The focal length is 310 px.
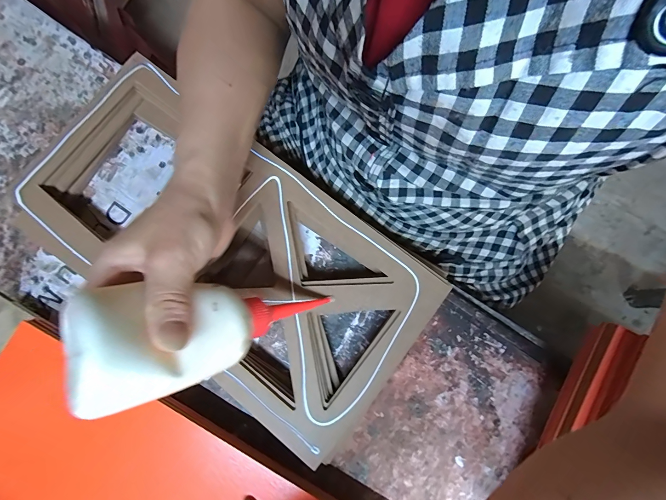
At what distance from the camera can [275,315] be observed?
0.778 feet

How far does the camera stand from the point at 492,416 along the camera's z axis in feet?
0.959

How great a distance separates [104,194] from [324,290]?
0.271m

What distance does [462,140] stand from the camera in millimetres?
165

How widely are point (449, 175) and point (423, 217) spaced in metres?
0.062

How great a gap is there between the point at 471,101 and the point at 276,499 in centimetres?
31.5

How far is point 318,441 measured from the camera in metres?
0.260

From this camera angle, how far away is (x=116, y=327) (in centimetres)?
15.0

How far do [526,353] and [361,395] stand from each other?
0.548ft

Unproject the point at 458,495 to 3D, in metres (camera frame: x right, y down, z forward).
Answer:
(0.115, 0.225, 0.282)

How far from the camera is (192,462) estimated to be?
263mm

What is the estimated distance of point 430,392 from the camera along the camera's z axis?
298 mm

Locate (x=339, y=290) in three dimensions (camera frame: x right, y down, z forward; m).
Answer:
(0.006, 0.037, 0.285)

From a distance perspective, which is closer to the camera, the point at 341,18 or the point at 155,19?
the point at 341,18

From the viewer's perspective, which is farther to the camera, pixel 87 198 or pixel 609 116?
pixel 87 198

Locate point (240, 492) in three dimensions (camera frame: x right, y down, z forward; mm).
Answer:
(-78, 204, 258)

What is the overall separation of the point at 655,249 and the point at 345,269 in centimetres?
119.6

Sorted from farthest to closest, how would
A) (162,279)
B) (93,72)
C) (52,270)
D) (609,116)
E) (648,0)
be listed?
1. (93,72)
2. (52,270)
3. (162,279)
4. (609,116)
5. (648,0)

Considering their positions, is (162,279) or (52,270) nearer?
(162,279)

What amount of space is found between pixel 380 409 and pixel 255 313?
0.169m

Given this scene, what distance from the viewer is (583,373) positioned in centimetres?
25.2

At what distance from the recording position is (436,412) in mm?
295

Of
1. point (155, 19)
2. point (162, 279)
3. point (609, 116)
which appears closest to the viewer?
point (609, 116)
